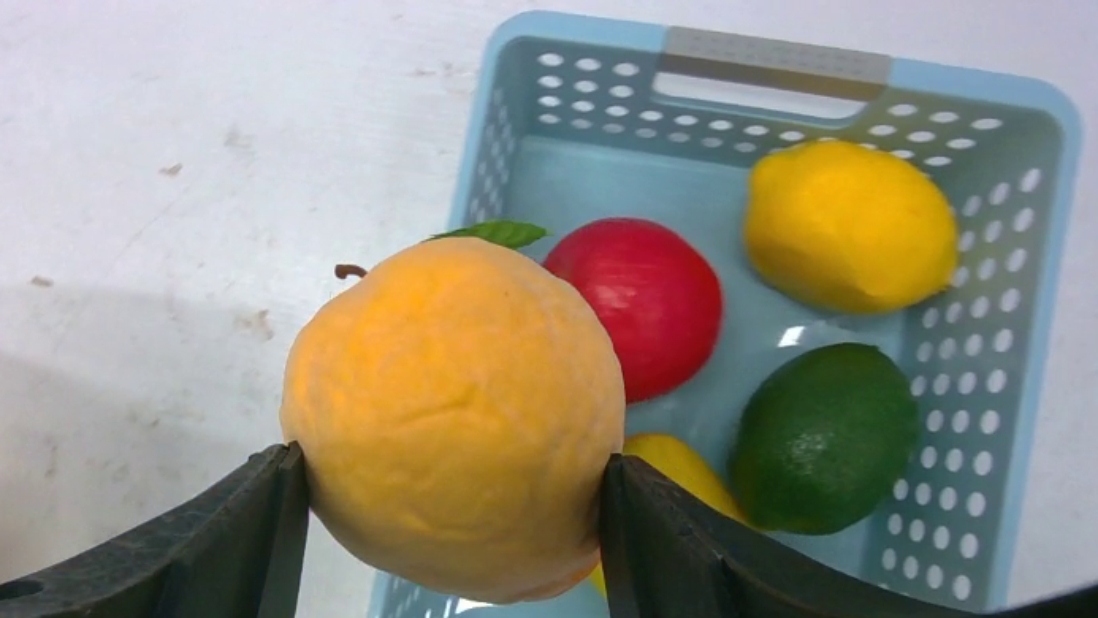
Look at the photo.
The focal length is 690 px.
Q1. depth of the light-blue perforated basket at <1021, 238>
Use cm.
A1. Roughly 24.5 cm.

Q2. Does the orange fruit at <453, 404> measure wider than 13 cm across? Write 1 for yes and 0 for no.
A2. 0

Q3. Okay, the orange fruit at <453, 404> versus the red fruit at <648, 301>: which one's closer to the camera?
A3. The orange fruit.

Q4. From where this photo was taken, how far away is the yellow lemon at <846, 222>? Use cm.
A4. Roughly 25.8 cm.

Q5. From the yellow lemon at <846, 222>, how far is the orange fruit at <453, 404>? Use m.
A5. Roughly 0.207 m.

